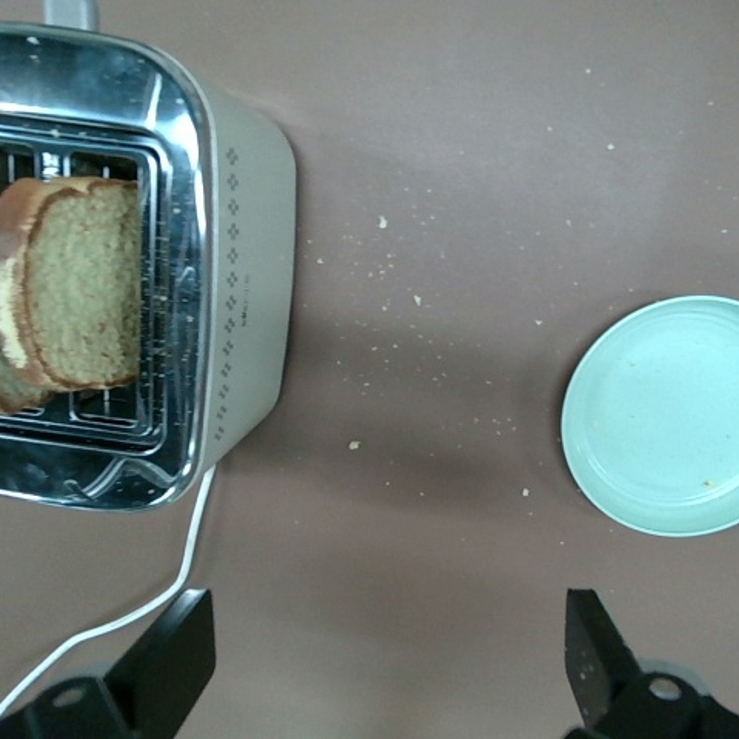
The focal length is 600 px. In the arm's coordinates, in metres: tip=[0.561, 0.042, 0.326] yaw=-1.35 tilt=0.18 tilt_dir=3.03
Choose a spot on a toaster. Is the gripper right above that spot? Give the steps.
Toaster: pixel (33, 100)
Going straight down, the gripper lands at: (440, 348)
Error right in the image ~ -0.185 m
Error up in the image ~ 0.161 m
Image right, in the arm's axes = (cos(yaw), sin(yaw)) = (cos(-1.35), sin(-1.35)) = (0.219, -0.976)
Image up, in the arm's axes = (-sin(yaw), cos(yaw)) = (0.976, 0.219)
Move = error right * image right + error up * image up = -0.185 * (0.219, -0.976) + 0.161 * (0.976, 0.219) = (0.117, 0.216) m
Target = tip + move = (0.561, 0.042) + (0.117, 0.216) = (0.678, 0.258) m
Length of the move = sqrt(0.117**2 + 0.216**2) = 0.246 m
Lined up (within 0.02 m)? 0.246 >= 0.02, so no
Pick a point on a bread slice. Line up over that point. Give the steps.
Bread slice: pixel (63, 254)
Going straight down, the gripper lands at: (440, 348)
Error right in the image ~ -0.165 m
Error up in the image ~ 0.090 m
Image right, in the arm's axes = (cos(yaw), sin(yaw)) = (cos(-1.35), sin(-1.35)) = (0.219, -0.976)
Image up, in the arm's axes = (-sin(yaw), cos(yaw)) = (0.976, 0.219)
Move = error right * image right + error up * image up = -0.165 * (0.219, -0.976) + 0.090 * (0.976, 0.219) = (0.052, 0.181) m
Target = tip + move = (0.561, 0.042) + (0.052, 0.181) = (0.613, 0.223) m
Length of the move = sqrt(0.052**2 + 0.181**2) = 0.188 m
Already lined up (within 0.02 m)? 0.188 >= 0.02, so no
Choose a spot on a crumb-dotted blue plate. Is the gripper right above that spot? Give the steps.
Crumb-dotted blue plate: pixel (690, 411)
Going straight down, the gripper lands at: (440, 348)
Error right in the image ~ 0.204 m
Error up in the image ~ -0.053 m
Image right, in the arm's axes = (cos(yaw), sin(yaw)) = (cos(-1.35), sin(-1.35)) = (0.219, -0.976)
Image up, in the arm's axes = (-sin(yaw), cos(yaw)) = (0.976, 0.219)
Move = error right * image right + error up * image up = 0.204 * (0.219, -0.976) + (-0.053) * (0.976, 0.219) = (-0.007, -0.211) m
Target = tip + move = (0.561, 0.042) + (-0.007, -0.211) = (0.554, -0.169) m
Length of the move = sqrt((-0.007)**2 + (-0.211)**2) = 0.211 m
Lined up (within 0.02 m)? 0.211 >= 0.02, so no
